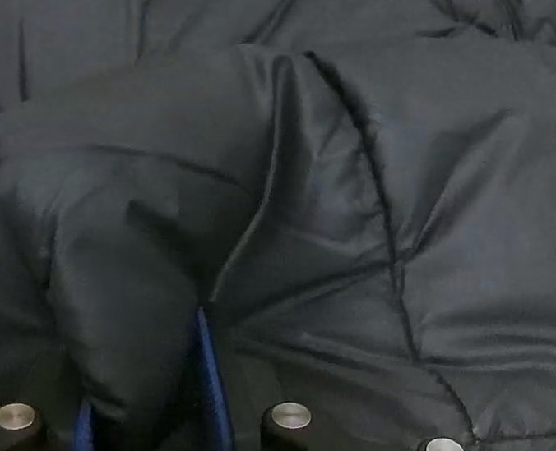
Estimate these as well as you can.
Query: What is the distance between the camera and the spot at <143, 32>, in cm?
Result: Roughly 12.9 cm.
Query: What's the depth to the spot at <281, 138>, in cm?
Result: Close to 11.7 cm.
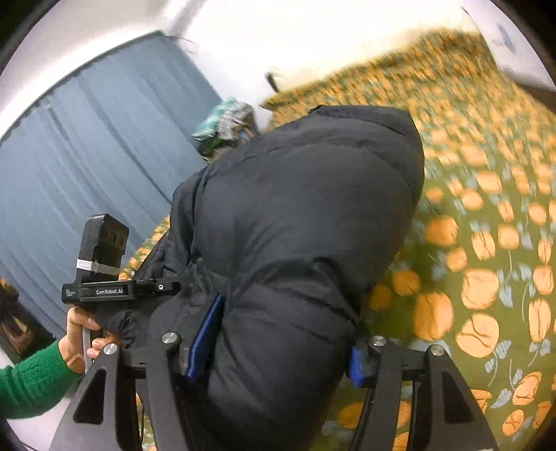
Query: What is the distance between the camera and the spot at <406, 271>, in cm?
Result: Roughly 21.3 cm.
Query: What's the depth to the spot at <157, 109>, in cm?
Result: Close to 150.3 cm.
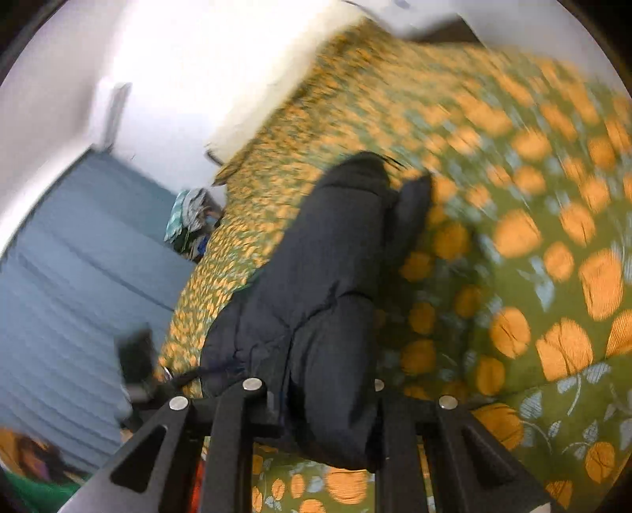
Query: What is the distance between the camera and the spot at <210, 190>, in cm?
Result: Roughly 225.5 cm.
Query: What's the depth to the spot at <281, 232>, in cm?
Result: Close to 58.9 cm.
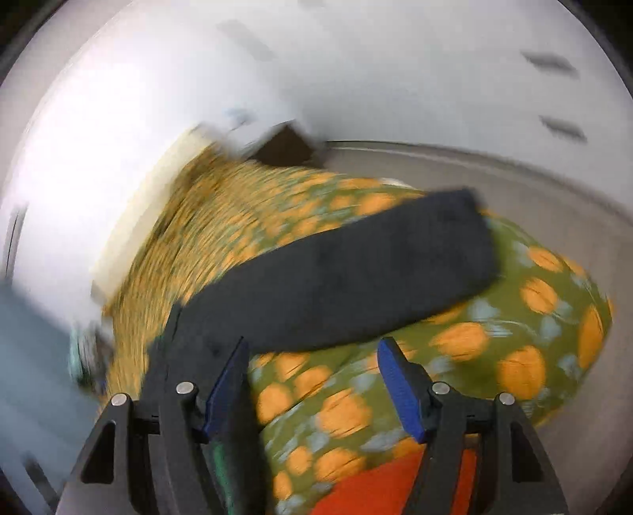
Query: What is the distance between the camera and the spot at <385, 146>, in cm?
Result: Roughly 126.8 cm.
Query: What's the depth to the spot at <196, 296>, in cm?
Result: Close to 54.0 cm.
